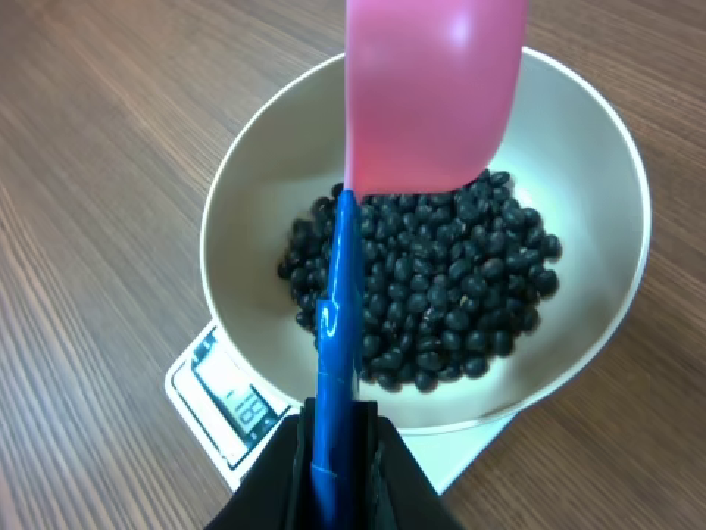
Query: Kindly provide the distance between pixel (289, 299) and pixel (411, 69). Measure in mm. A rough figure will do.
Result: 156 millimetres
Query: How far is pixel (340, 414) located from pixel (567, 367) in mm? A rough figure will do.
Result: 99 millimetres
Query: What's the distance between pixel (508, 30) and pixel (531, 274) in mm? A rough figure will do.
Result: 137 millimetres
